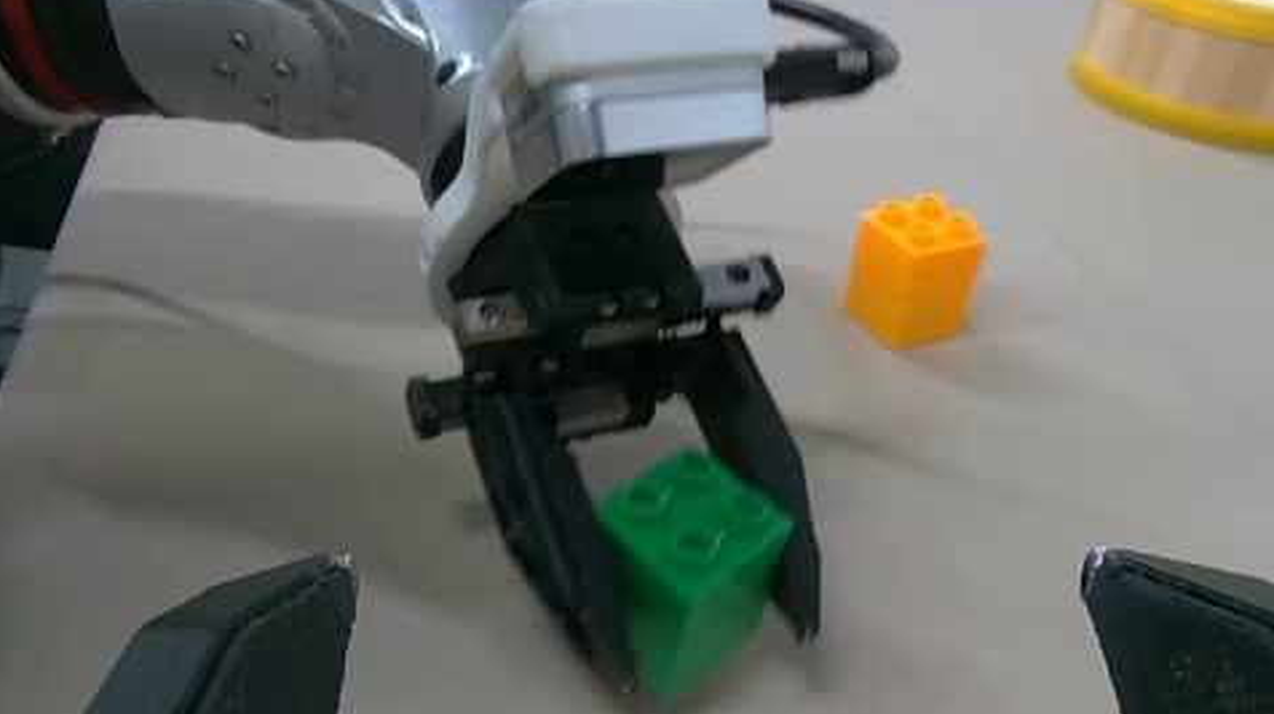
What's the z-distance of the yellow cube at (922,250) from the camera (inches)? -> About 13.8 in.
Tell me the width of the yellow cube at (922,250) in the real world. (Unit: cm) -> Around 4.1 cm, I'd say.
